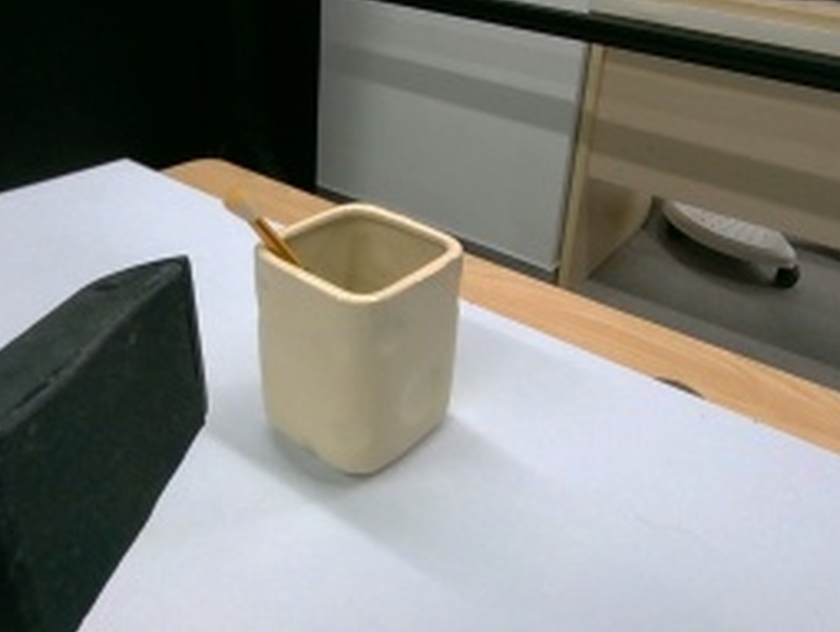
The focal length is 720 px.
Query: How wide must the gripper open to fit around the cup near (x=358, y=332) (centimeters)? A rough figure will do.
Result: Around 9 cm, I'd say.
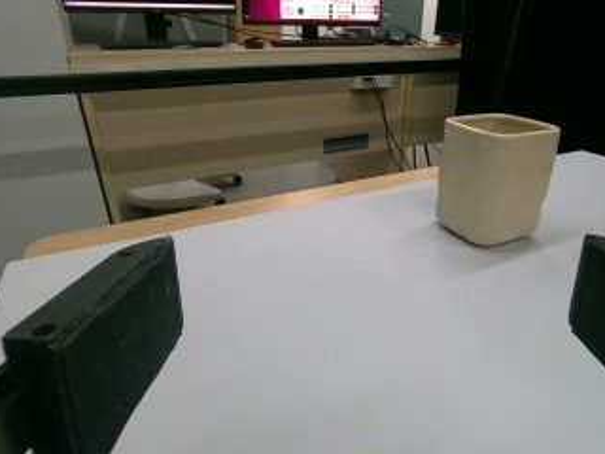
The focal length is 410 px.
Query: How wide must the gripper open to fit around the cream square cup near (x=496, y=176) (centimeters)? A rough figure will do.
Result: Around 10 cm, I'd say.
